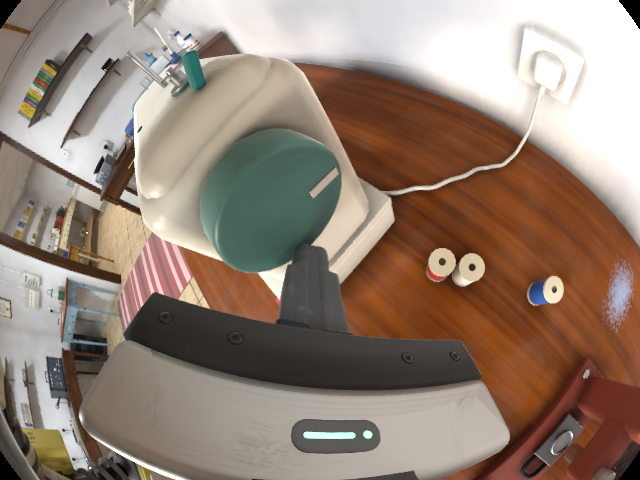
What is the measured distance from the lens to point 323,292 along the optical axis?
0.104m

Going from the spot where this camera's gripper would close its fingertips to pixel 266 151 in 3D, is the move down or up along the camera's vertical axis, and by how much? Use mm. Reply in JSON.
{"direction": "up", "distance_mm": 48}

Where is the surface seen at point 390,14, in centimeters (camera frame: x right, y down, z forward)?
(12.4, -39.8, 25.4)

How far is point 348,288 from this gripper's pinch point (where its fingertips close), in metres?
0.179

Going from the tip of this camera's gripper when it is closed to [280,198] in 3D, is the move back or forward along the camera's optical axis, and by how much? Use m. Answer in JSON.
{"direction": "back", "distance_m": 0.042}

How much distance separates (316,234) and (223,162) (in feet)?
0.258

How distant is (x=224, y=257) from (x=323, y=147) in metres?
0.073

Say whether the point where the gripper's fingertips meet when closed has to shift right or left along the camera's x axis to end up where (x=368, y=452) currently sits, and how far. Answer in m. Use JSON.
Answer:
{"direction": "right", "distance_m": 0.017}

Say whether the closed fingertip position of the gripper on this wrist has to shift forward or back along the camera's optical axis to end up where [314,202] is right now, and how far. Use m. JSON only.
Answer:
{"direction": "back", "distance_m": 0.022}

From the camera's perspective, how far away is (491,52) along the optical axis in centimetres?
19.3

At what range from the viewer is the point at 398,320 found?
276mm

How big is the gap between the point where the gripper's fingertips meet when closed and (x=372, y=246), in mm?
181

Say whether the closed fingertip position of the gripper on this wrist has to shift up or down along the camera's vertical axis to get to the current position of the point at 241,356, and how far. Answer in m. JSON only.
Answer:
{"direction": "down", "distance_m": 0.017}

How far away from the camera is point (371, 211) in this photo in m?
0.262

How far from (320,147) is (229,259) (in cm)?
7.2

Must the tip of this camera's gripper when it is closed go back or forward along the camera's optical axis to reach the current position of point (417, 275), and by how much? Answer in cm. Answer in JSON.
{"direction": "forward", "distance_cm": 13.2}

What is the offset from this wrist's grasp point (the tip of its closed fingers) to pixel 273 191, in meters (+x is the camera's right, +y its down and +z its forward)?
(-0.014, -0.034, -0.048)

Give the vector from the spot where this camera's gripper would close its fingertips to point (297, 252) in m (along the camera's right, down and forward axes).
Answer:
(-0.006, -0.005, -0.018)

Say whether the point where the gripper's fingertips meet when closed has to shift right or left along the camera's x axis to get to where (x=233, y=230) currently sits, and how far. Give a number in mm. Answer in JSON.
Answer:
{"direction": "left", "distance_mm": 32}

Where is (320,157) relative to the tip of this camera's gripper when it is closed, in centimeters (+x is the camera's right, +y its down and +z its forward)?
(0.8, -5.3, -4.2)
